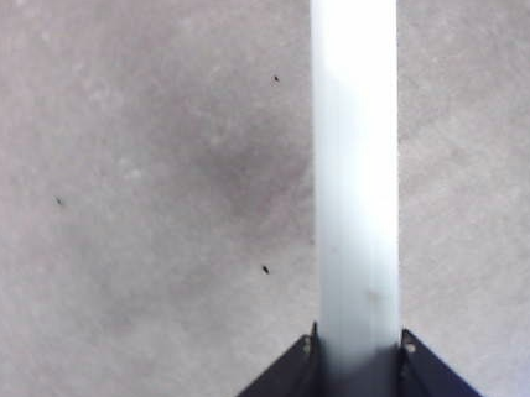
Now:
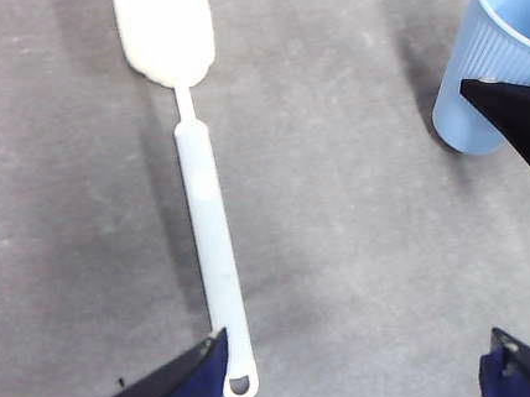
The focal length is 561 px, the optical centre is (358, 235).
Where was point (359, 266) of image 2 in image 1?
[455, 118]
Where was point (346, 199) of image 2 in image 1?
[427, 54]
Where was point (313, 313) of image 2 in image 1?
[420, 174]
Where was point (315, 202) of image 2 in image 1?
[397, 65]
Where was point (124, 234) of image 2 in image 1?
[230, 141]
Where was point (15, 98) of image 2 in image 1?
[102, 41]
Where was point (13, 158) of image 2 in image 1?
[118, 97]
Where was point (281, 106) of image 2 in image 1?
out of view
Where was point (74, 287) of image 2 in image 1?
[203, 198]
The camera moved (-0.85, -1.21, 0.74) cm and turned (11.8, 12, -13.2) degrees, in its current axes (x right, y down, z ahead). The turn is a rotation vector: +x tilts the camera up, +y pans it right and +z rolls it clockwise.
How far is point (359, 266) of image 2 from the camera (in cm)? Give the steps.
In image 1: (455, 118)
Lens distortion: small
With the camera's turn undone = (455, 118) rotated by (-11.8, -12, 13.2) degrees = (347, 247)
Disparity in y = 247 − 266 = -19 px
Pixels from centre = 247 − 235 = 12 px
Depth = (focal length × move down − pixels from centre × move ahead) / disparity = (561 × (-1.21) − 12 × 0.74) / (-19) = (-678.81 − 8.88) / (-19) = -687.69 / (-19) = 36.2 cm
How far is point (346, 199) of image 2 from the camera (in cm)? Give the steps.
In image 1: (427, 54)
Lens distortion: small
With the camera's turn undone = (427, 54) rotated by (-11.8, -12, 13.2) degrees = (334, 182)
Disparity in y = 182 − 199 = -17 px
Pixels from centre = 182 − 235 = -53 px
Depth = (focal length × move down − pixels from centre × move ahead) / disparity = (561 × (-1.21) − (-53) × 0.74) / (-17) = (-678.81 − (-39.22)) / (-17) = -639.59 / (-17) = 37.6 cm
